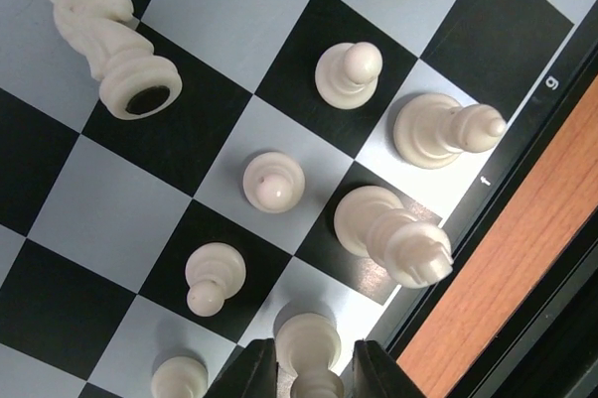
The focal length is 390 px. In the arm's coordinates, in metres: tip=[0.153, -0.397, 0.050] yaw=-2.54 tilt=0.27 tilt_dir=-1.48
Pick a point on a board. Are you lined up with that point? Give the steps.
Board: pixel (110, 200)
Going straight down, the gripper lands at: (316, 363)
Gap right in the picture ≈ -0.052 m
Gap up in the picture ≈ 0.038 m
Picture right, in the arm's axes = (cos(yaw), sin(yaw)) = (cos(-2.54), sin(-2.54)) = (-0.824, -0.566)
Picture up, in the arm's axes = (-sin(yaw), cos(yaw)) = (0.566, -0.824)
Move = gap right × picture right + gap up × picture up = -0.052 × (-0.824, -0.566) + 0.038 × (0.566, -0.824) = (0.064, -0.002) m
New position = tip + move = (0.153, -0.397) + (0.064, -0.002) = (0.217, -0.399) m
Length of the move = √(0.064² + (-0.002)²) = 0.064 m
Lined up (within 0.02 m)? 0.064 ≥ 0.02, so no
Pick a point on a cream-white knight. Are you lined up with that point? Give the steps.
Cream-white knight: pixel (141, 81)
Going straight down, the gripper lands at: (316, 363)
Gap right in the picture ≈ -0.037 m
Gap up in the picture ≈ 0.067 m
Picture right, in the arm's axes = (cos(yaw), sin(yaw)) = (cos(-2.54), sin(-2.54)) = (-0.824, -0.566)
Picture up, in the arm's axes = (-sin(yaw), cos(yaw)) = (0.566, -0.824)
Move = gap right × picture right + gap up × picture up = -0.037 × (-0.824, -0.566) + 0.067 × (0.566, -0.824) = (0.068, -0.034) m
New position = tip + move = (0.153, -0.397) + (0.068, -0.034) = (0.221, -0.431) m
Length of the move = √(0.068² + (-0.034)²) = 0.076 m
Lined up (within 0.02 m)? 0.076 ≥ 0.02, so no
